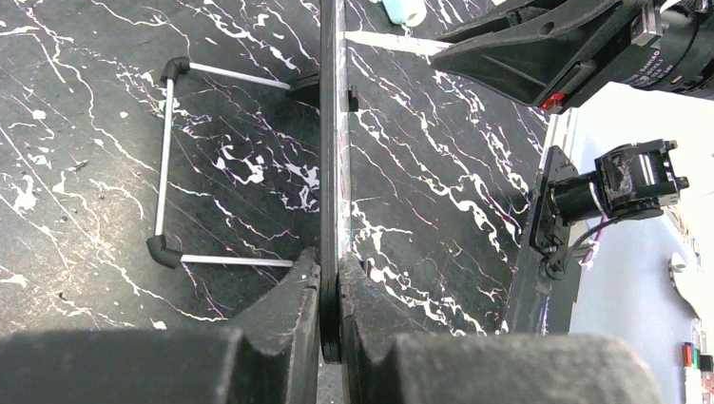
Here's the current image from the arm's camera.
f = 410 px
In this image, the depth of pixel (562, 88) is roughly 280 millimeters.
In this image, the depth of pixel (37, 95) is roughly 245 millimeters.
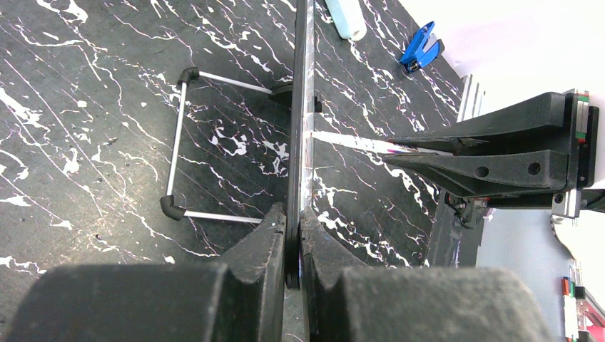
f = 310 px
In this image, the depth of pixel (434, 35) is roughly 634 millimeters.
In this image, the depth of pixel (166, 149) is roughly 289 millimeters.
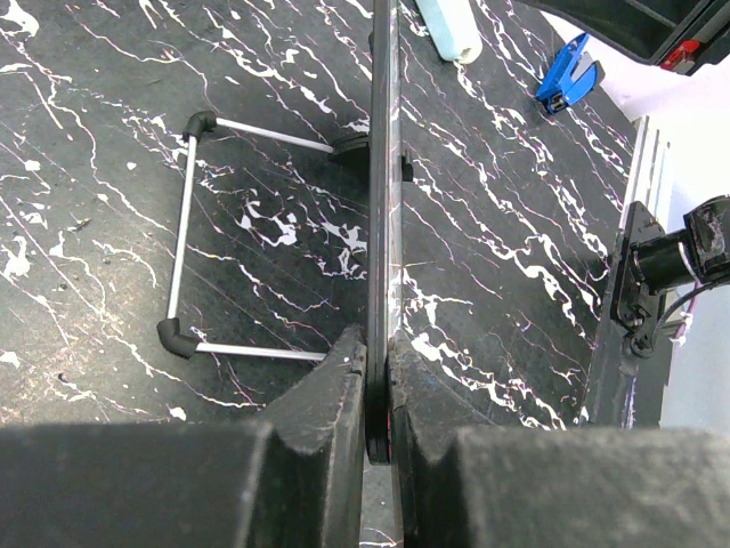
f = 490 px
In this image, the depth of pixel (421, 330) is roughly 376 millimeters.
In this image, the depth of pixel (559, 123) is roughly 589 millimeters.
